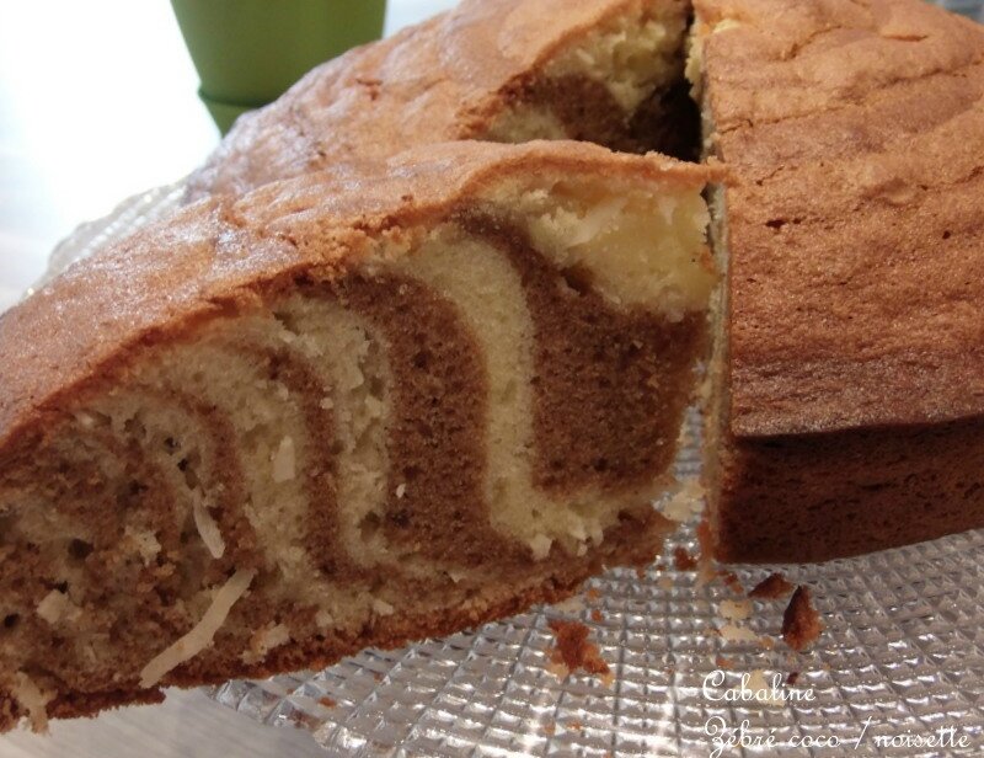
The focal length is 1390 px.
Need depth of the cake crumb at (801, 620) from the camera.
a) 31.8 cm
b) 17.4 cm

b

The spot at pixel (854, 3) and the coconut flake at (199, 629): which is further from the camera?
a) the coconut flake at (199, 629)
b) the spot at pixel (854, 3)

b

Can you tell if the spot at pixel (567, 537) is more than 40 cm away from the camera?
a) Yes
b) No

b

I'd like to know the distance between the coconut flake at (199, 629) and the cake crumb at (801, 620).
a) 3.9 cm
b) 7.4 cm

b

please estimate depth for the spot at pixel (650, 229)
a) 16.9 cm
b) 8.2 cm

a

Give me the range from the camera to the spot at pixel (469, 426).
a) 17.4 cm
b) 37.3 cm

a

The spot at pixel (650, 229) from the spot at pixel (469, 426), distance?
a) 6.7 cm
b) 3.3 cm

b

Using depth, how far is the spot at pixel (567, 537) from the spot at pixel (854, 3)?
a) 16.8 cm
b) 31.9 cm
c) 8.8 cm

c

